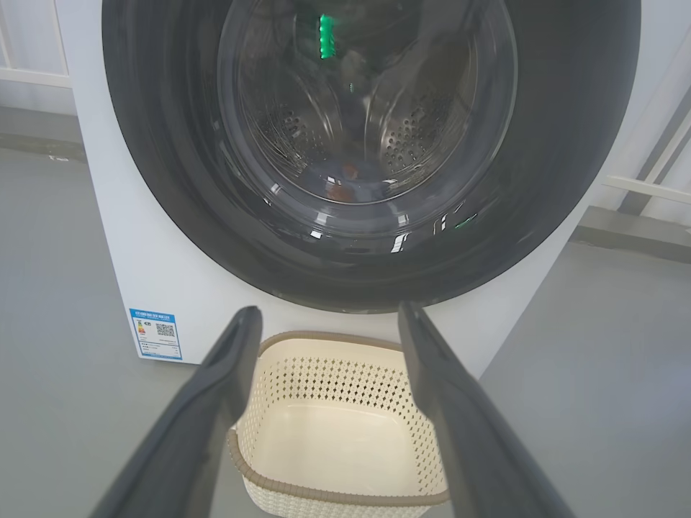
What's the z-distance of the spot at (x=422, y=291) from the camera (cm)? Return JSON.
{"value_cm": 41.1}
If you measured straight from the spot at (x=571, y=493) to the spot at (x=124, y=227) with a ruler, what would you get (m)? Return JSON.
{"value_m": 0.715}
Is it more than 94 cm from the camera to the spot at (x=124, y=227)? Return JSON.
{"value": false}
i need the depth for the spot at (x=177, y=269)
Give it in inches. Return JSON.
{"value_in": 17.7}
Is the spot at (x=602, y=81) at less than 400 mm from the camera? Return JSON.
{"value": true}
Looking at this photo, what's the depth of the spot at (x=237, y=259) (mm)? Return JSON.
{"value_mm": 402}
